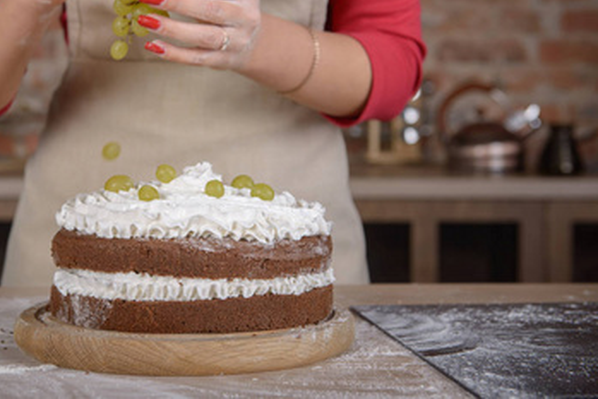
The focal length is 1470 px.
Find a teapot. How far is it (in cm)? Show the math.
Position in the image: (487, 132)
Opposite edges: (439, 134), (540, 124)
Apparent size = √((540 − 439)² + (134 − 124)²) = 101 px
Real size ≈ 19.6 cm
Distance from the camera = focal length × real size / apparent size = 1470 × 19.6 / 101 = 285.3 cm
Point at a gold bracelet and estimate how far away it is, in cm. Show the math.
Position in the image: (312, 67)
Opposite edges: (292, 93), (317, 40)
Apparent size = √((317 − 292)² + (93 − 40)²) = 59 px
Real size ≈ 6.8 cm
Distance from the camera = focal length × real size / apparent size = 1470 × 6.8 / 59 = 169.4 cm
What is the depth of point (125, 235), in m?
1.383
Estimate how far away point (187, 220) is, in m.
1.377
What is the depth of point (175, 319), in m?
1.362
